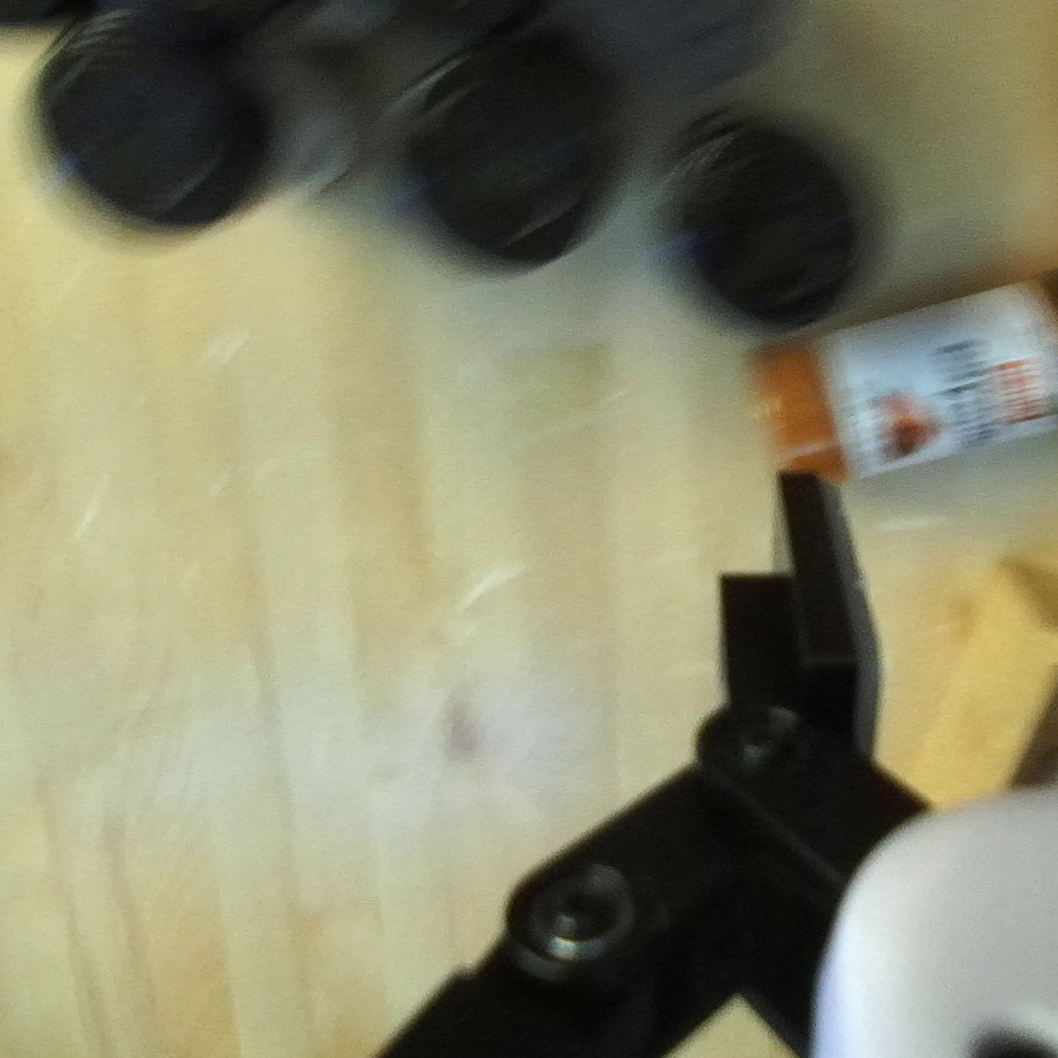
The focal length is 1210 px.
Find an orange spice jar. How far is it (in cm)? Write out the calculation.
Location: (1014, 364)
Endpoints: (940, 304), (975, 445)
Size in the image = √((975 - 940)² + (445 - 304)²) = 145 px
Real size ≈ 3.9 cm
Depth = focal length · real size / size in the image = 1210 · 3.9 / 145 = 32.5 cm
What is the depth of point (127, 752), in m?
0.409
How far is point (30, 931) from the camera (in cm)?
43.4
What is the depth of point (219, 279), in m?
0.356
